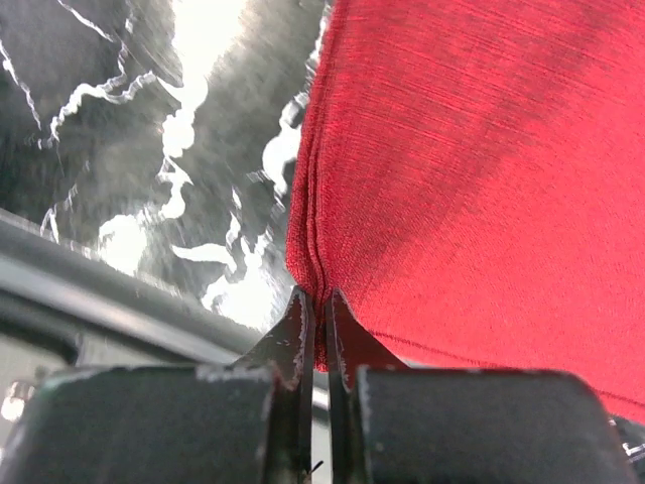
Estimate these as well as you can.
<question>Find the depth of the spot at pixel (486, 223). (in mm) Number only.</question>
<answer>140</answer>
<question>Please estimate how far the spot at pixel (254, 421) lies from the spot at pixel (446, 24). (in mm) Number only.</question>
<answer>116</answer>
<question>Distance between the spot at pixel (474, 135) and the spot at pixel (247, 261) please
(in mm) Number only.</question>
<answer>93</answer>
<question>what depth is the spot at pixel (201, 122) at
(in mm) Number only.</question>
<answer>126</answer>
